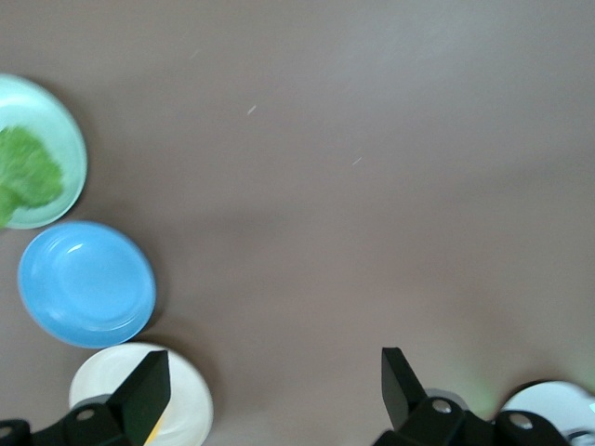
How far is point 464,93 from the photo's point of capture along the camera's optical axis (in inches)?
18.77

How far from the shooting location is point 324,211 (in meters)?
0.52

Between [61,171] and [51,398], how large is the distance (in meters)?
0.40

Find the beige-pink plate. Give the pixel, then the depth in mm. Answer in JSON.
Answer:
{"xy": [191, 395], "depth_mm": 584}

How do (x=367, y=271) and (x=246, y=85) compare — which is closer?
(x=246, y=85)

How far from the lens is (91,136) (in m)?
0.51

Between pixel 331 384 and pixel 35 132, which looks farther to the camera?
pixel 331 384

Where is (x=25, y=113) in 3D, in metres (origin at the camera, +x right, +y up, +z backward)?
(-0.379, 0.153, -0.492)

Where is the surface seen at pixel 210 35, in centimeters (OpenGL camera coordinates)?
(-11.7, 24.8, -46.8)

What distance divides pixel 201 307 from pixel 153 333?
9.4 centimetres

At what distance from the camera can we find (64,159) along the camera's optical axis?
50.3 cm

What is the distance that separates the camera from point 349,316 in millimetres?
564

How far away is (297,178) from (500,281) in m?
0.34

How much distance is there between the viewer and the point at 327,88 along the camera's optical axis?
18.93 inches

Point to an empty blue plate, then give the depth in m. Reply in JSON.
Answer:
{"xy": [88, 283], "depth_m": 0.554}

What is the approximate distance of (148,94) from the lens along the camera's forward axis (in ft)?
1.60

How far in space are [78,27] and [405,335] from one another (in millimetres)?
642

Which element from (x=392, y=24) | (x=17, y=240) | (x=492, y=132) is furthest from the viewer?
(x=17, y=240)

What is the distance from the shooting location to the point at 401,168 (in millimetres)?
505
